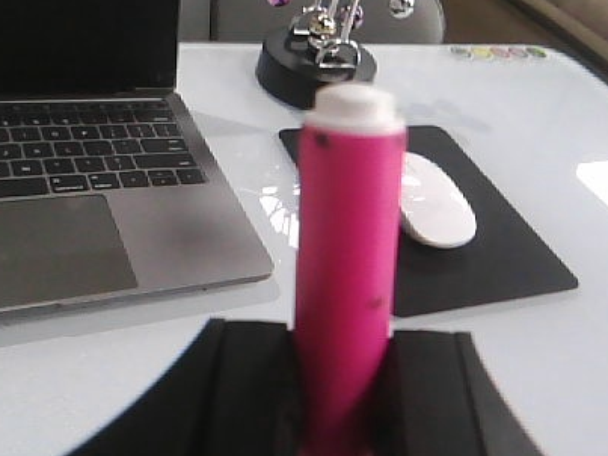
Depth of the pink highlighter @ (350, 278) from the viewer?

It's 9.9cm away.

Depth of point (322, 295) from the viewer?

It's 10.1cm away.

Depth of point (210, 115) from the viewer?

It's 59.2cm away.

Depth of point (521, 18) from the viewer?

It's 140.1cm away.

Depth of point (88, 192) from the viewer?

It's 47.3cm away.

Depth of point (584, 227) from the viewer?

It's 59.1cm away.

